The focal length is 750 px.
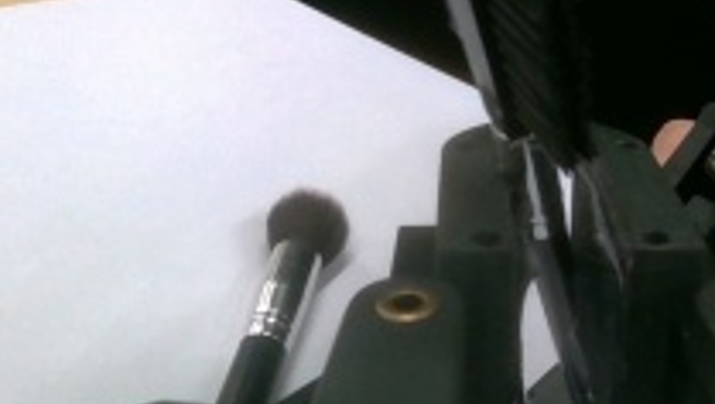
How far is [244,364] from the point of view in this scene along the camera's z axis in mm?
253

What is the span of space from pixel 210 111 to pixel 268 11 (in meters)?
0.159

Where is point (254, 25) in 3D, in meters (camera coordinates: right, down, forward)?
(-0.069, -0.121, 0.516)

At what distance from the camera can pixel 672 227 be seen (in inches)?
2.93

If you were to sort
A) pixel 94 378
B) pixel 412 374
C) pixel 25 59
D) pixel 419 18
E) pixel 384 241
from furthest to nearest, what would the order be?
pixel 419 18, pixel 25 59, pixel 384 241, pixel 94 378, pixel 412 374

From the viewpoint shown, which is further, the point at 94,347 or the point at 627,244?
the point at 94,347

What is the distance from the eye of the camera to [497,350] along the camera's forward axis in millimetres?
79

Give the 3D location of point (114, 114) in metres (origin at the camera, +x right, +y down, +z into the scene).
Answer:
(-0.117, -0.044, 0.383)

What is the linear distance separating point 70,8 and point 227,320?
0.884 feet

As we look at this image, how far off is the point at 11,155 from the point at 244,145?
103 mm

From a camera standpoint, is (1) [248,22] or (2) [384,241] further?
(1) [248,22]

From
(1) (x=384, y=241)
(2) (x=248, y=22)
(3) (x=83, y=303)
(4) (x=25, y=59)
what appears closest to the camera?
(3) (x=83, y=303)

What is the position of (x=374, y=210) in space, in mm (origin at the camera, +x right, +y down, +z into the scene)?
(10, 4, 371)

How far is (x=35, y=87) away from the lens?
38.5 centimetres

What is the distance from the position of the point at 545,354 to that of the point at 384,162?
14.7 cm

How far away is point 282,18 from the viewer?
1.755 ft

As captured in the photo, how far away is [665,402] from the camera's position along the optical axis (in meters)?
0.076

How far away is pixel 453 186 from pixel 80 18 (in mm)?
421

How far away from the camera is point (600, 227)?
0.081 m

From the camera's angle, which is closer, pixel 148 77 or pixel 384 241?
pixel 384 241

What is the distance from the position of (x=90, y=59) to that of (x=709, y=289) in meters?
0.404

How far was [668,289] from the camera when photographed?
2.83 inches

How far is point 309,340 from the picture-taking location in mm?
290
